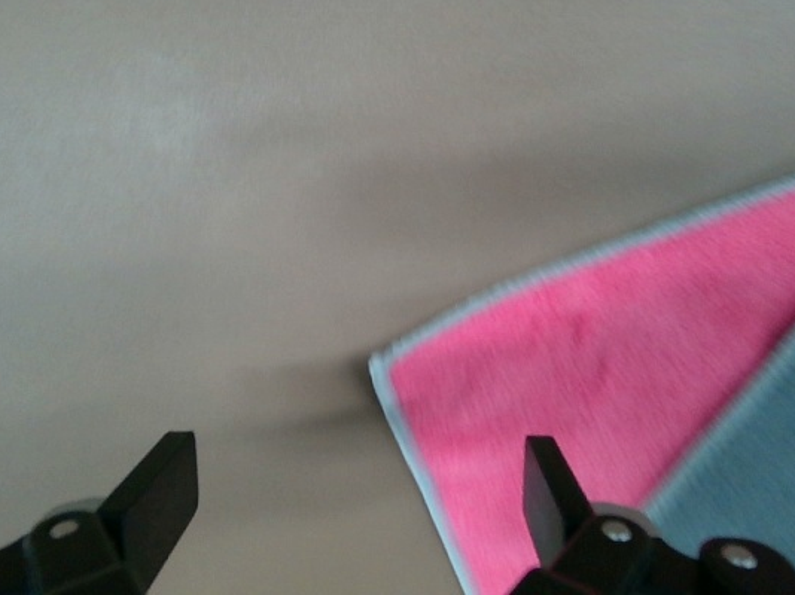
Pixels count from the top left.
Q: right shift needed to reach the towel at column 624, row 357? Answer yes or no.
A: Yes.
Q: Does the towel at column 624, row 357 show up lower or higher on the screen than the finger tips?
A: Higher.
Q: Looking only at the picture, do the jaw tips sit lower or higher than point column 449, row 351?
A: Lower.
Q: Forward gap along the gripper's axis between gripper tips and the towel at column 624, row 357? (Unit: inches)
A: 1.4 inches.
